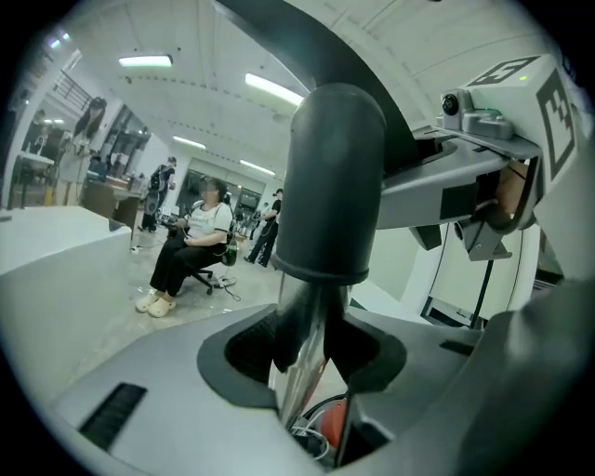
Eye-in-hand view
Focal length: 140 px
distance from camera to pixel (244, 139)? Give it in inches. 134.6 in
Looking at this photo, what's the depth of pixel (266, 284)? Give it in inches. 84.0 in
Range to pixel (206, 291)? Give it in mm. 1291 mm
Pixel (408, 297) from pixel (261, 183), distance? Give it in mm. 5271 mm
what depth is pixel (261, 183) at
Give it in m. 4.993 m
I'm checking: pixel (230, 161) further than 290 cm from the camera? yep
